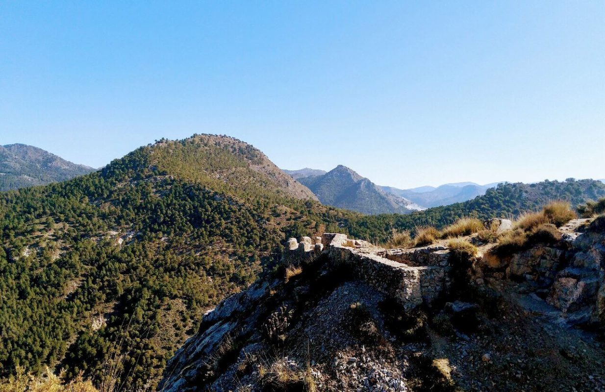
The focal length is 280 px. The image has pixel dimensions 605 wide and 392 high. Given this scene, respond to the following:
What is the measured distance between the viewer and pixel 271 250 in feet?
194

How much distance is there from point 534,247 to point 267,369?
8438mm

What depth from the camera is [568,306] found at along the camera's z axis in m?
6.60

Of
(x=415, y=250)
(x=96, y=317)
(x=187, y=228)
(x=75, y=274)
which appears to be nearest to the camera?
(x=415, y=250)

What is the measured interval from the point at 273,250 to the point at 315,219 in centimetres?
1643

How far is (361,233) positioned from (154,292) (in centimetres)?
4292

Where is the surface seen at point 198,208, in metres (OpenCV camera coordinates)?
(-27.44, 3.18, 73.00)

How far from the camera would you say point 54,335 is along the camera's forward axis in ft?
131

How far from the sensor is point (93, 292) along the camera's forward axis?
1917 inches

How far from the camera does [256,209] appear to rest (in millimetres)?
72188

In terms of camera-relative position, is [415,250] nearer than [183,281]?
Yes

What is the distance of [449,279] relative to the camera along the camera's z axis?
8.34 meters

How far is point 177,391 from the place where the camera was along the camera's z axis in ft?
32.4

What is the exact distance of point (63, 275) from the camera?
172 ft

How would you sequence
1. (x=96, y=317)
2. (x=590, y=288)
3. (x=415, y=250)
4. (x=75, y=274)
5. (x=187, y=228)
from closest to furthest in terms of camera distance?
(x=590, y=288)
(x=415, y=250)
(x=96, y=317)
(x=75, y=274)
(x=187, y=228)

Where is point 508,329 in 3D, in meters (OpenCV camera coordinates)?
(5.02, 3.25, 6.71)

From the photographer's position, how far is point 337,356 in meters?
7.12

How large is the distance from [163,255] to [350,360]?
198 feet

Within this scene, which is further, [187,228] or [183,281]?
[187,228]

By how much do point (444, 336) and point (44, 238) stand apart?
83829 mm

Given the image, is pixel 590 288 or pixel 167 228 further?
pixel 167 228

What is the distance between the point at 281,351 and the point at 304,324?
3.49 feet

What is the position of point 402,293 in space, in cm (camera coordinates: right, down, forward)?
(292, 285, 804)
